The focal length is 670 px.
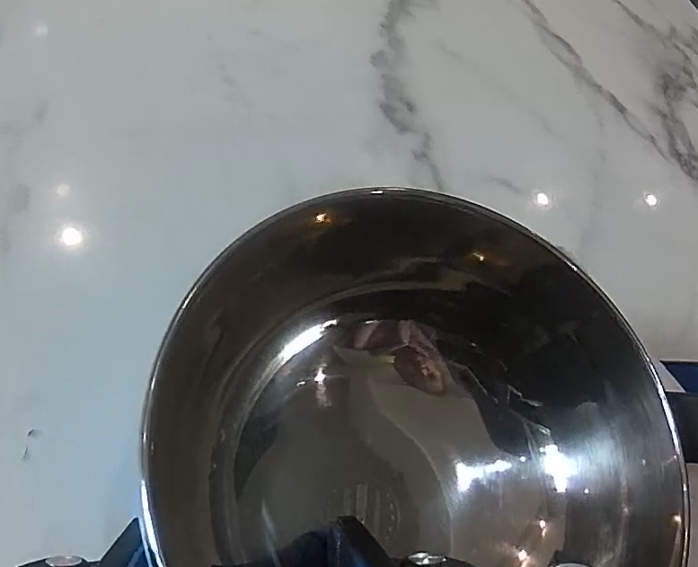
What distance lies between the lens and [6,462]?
15.8 cm

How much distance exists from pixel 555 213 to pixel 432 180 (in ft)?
0.201

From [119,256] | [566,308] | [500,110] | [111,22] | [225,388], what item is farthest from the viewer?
[500,110]

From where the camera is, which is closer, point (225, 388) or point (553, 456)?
point (225, 388)

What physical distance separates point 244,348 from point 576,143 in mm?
241

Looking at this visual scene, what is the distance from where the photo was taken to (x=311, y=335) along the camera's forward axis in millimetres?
154

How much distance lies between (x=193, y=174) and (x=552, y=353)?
134mm

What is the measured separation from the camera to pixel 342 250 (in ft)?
0.487

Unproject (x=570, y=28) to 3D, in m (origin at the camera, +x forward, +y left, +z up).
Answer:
(0.387, -0.143, 0.163)

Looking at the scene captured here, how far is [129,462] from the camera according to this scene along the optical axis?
0.171m

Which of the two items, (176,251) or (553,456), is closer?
(553,456)

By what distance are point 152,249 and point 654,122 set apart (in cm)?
30.7

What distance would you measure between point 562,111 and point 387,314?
220 mm

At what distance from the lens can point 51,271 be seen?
19.0 centimetres

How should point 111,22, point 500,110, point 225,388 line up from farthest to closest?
point 500,110
point 111,22
point 225,388

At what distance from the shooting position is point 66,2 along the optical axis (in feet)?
0.829

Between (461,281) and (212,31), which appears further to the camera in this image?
(212,31)

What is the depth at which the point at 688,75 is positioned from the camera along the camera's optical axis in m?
0.430

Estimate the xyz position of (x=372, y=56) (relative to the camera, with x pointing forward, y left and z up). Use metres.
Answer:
(0.296, -0.013, 0.104)

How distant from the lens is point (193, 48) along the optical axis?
0.260 m

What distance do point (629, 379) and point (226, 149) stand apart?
15.7 centimetres

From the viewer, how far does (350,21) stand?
30.5 cm

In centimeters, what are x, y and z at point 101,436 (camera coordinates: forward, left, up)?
(17.1, 6.7, -4.1)
